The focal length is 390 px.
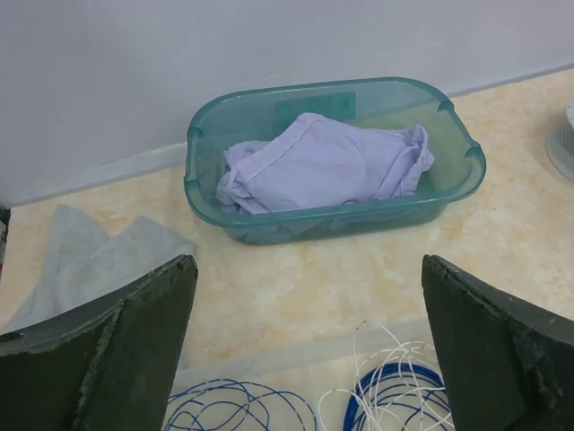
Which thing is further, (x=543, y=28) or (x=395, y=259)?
(x=543, y=28)

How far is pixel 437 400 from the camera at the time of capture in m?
0.363

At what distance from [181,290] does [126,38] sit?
0.456 meters

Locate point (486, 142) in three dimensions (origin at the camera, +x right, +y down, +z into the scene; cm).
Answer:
(31.9, -11.7, 59.9)

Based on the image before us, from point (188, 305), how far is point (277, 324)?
0.992 feet

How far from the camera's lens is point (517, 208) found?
511 mm

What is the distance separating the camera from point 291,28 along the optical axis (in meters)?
0.538

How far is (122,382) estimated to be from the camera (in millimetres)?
94

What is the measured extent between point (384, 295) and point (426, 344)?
7.0 centimetres

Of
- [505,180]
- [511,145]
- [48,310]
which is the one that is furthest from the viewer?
[511,145]

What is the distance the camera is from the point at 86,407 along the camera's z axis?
0.080 m

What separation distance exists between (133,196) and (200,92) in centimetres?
17.9

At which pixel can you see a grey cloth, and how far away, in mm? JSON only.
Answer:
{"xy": [91, 260], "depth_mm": 481}

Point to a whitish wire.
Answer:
[355,341]

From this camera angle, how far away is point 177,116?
58.2cm

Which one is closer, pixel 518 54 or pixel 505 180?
pixel 505 180

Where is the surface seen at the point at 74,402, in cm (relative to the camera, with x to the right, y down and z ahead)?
(-4.1, 3.6, 7.6)

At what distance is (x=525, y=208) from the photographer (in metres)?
0.510

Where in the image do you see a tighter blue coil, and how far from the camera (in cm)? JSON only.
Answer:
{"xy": [394, 368], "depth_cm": 38.5}

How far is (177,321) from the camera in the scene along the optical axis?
0.130 m
